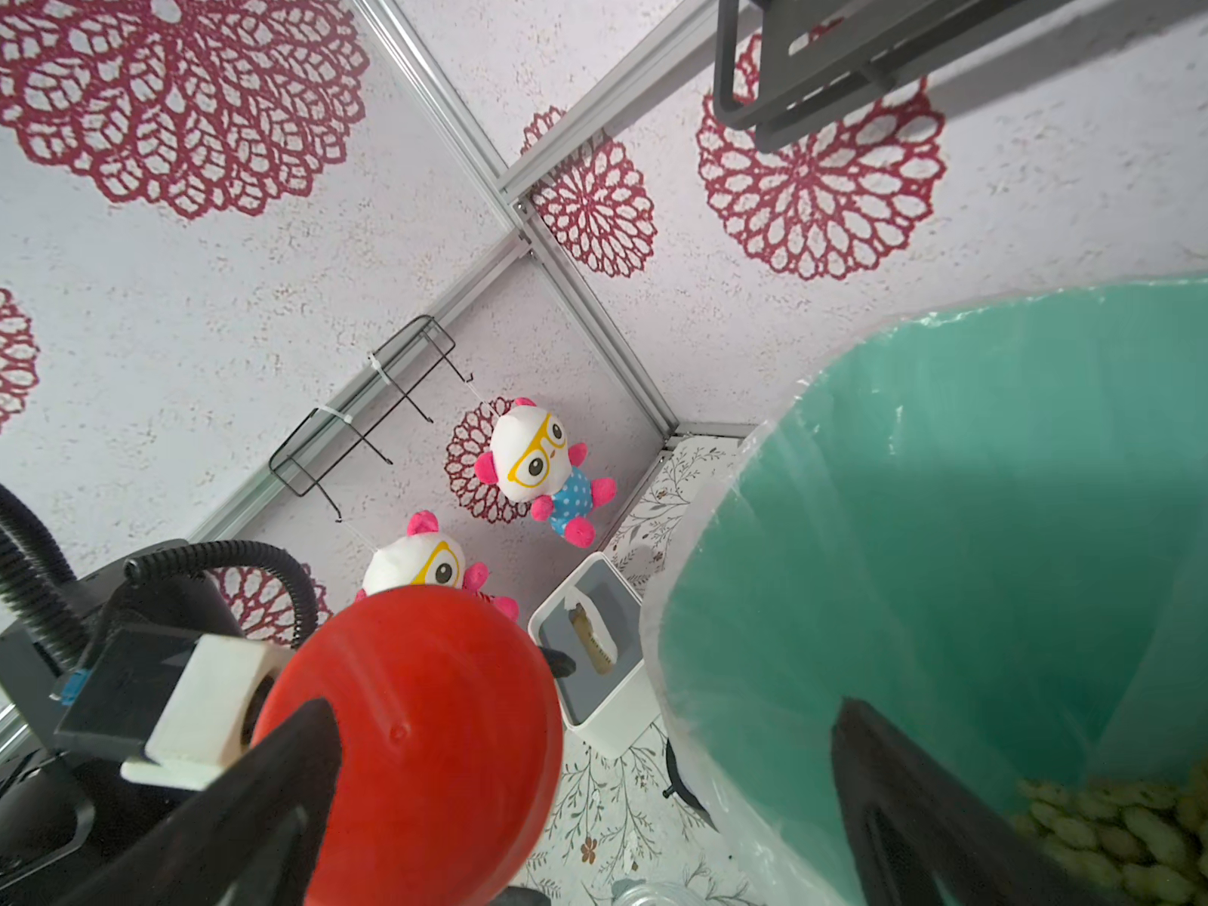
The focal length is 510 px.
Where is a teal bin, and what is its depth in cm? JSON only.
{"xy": [1046, 510], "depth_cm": 24.0}
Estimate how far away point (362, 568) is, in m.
0.636
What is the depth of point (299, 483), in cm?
57.6
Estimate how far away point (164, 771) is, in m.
0.138
